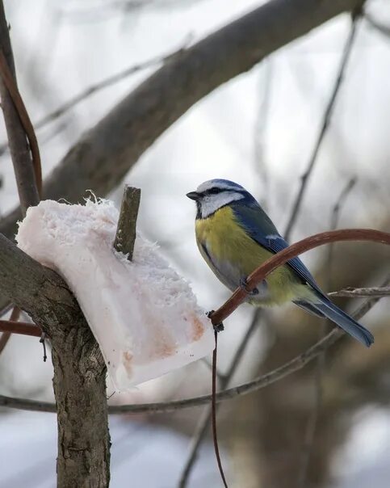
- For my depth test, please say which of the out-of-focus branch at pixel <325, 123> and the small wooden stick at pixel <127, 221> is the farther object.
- It would be the out-of-focus branch.
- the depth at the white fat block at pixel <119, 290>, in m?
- The depth is 0.505 m.
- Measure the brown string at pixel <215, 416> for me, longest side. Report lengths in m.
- I'd say 0.076 m.
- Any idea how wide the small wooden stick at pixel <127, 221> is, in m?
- About 0.008 m across.
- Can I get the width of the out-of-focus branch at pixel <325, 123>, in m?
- 0.006 m or so.
